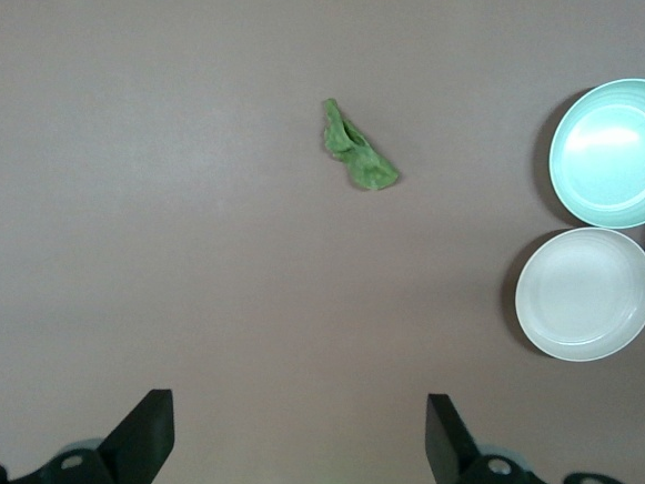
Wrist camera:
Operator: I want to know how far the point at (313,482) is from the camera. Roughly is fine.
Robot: Maybe 68 cm.
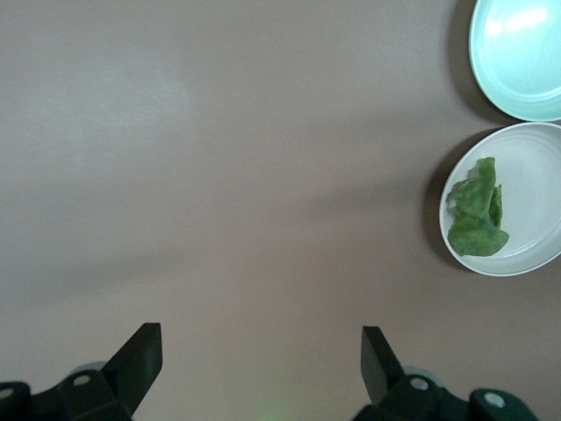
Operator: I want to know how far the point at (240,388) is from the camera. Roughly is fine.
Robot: Maybe 51 cm.
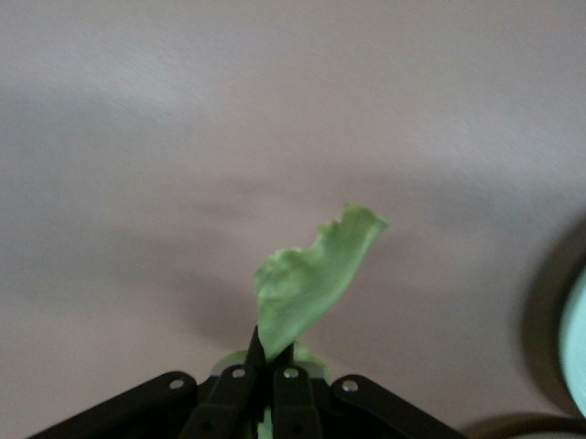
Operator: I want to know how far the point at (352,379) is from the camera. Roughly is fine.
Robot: Maybe 11 cm.
